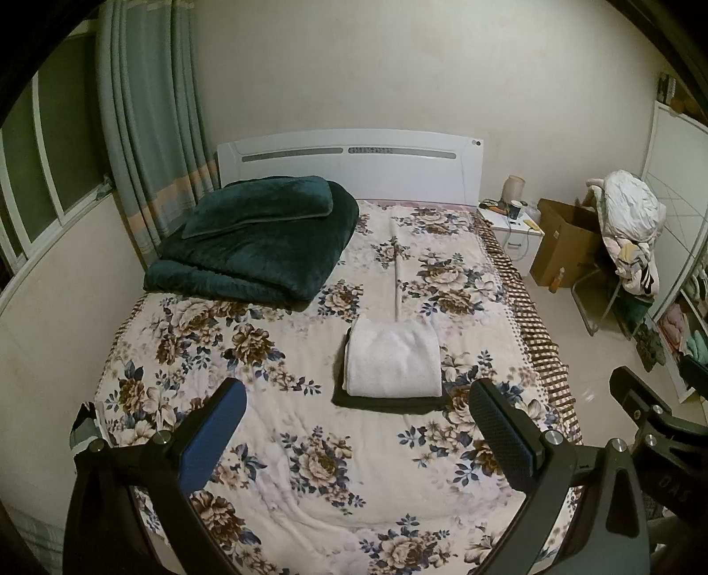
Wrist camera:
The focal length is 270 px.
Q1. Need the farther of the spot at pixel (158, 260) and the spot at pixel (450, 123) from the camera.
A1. the spot at pixel (450, 123)

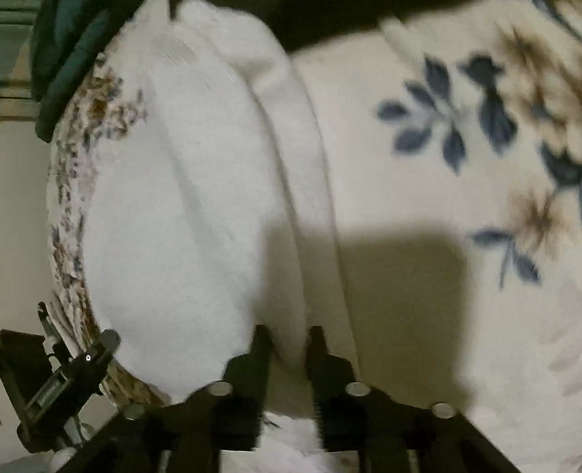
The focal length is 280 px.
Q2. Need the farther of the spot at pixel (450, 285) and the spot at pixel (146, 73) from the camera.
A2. the spot at pixel (146, 73)

